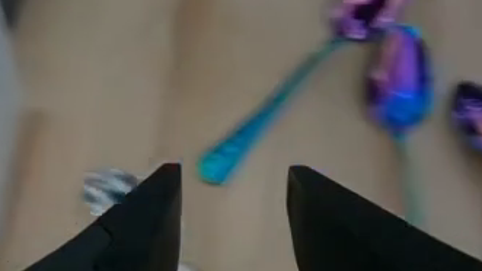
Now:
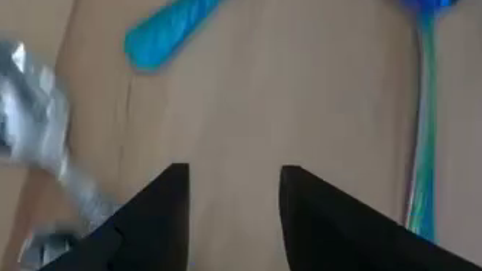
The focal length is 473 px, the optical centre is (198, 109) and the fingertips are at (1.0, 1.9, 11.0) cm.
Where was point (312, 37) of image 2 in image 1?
[324, 154]
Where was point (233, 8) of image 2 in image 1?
[268, 138]
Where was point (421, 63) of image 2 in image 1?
[401, 167]
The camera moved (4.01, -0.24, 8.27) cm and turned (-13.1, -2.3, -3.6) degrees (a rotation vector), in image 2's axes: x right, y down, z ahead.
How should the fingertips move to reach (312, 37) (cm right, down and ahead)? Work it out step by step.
Match in image 1: (324, 154)
Lens distortion: small
Corrected for the turn = (324, 154) rotated by (13.1, 2.3, 3.6) degrees = (345, 54)
Disparity in x = 345 - 312 = 33 px
Pixels from centre = 345 - 198 = 147 px
Depth = (focal length * move right - pixels from centre * move ahead) / disparity = (473 * 4.01 - 147 * 8.27) / 33 = (1896.73 - 1215.69) / 33 = 681.04 / 33 = 20.6 cm
Right of the camera = (x - centre x) * depth / focal length = (312 - 198) * 20.6 / 473 = 5.0 cm
Down from the camera = (y - centre y) * depth / focal length = (37 - 109) * 20.6 / 473 = -3.1 cm
Offset = (right, down, depth) - fingertips = (5.0, -3.1, 20.6) - (1.0, 1.9, 11.0) = (4.0, -5.0, 9.6) cm
Would the fingertips close on that exact spot? no
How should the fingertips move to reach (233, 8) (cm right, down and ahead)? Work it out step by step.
Match in image 1: (268, 138)
Lens distortion: small
Corrected for the turn = (268, 138) rotated by (13.1, 2.3, 3.6) degrees = (290, 34)
Disparity in x = 290 - 233 = 57 px
Pixels from centre = 290 - 198 = 92 px
Depth = (focal length * move right - pixels from centre * move ahead) / disparity = (473 * 4.01 - 92 * 8.27) / 57 = (1896.73 - 760.84) / 57 = 1135.89 / 57 = 19.9 cm
Right of the camera = (x - centre x) * depth / focal length = (233 - 198) * 19.9 / 473 = 1.5 cm
Down from the camera = (y - centre y) * depth / focal length = (8 - 109) * 19.9 / 473 = -4.2 cm
Offset = (right, down, depth) - fingertips = (1.5, -4.2, 19.9) - (1.0, 1.9, 11.0) = (0.5, -6.1, 8.9) cm
Would the fingertips close on that exact spot? no
